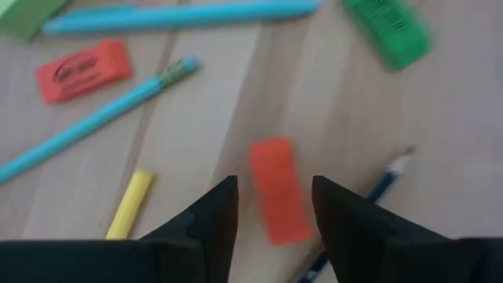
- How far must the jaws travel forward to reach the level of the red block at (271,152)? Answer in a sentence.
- The gripper's remaining advance to be level with the red block at (271,152) is 1.9 centimeters.
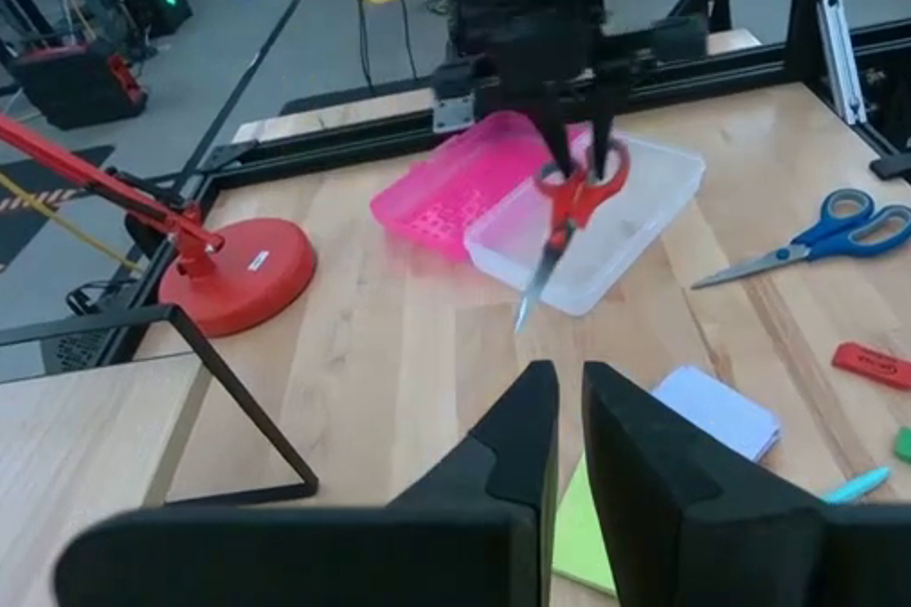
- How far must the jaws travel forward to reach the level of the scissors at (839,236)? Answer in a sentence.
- The gripper's remaining advance to be level with the scissors at (839,236) is 36.1 centimeters.
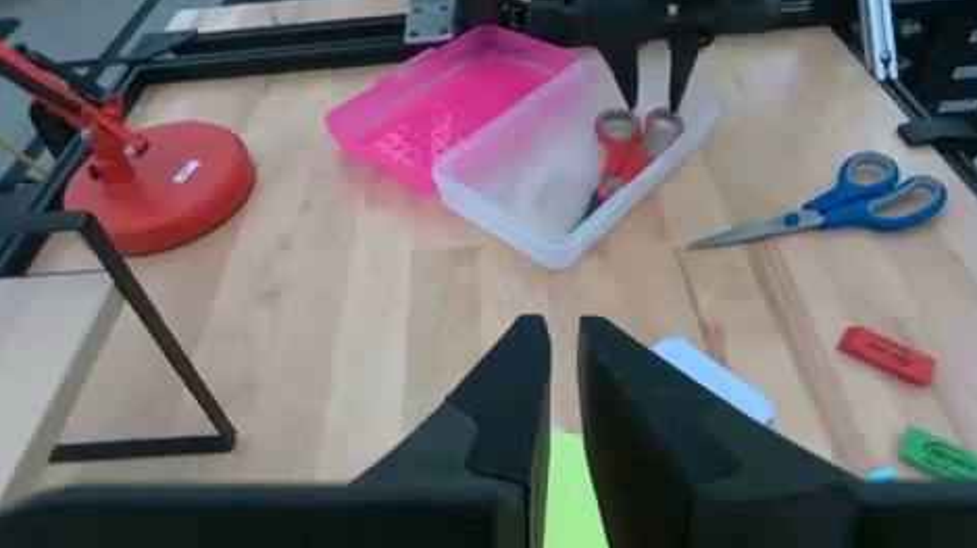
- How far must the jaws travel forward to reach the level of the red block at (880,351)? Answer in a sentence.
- The gripper's remaining advance to be level with the red block at (880,351) is 25.2 centimeters.
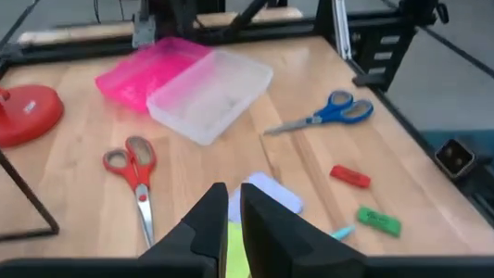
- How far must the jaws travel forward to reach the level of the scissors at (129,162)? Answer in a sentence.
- The gripper's remaining advance to be level with the scissors at (129,162) is 30.7 centimeters.
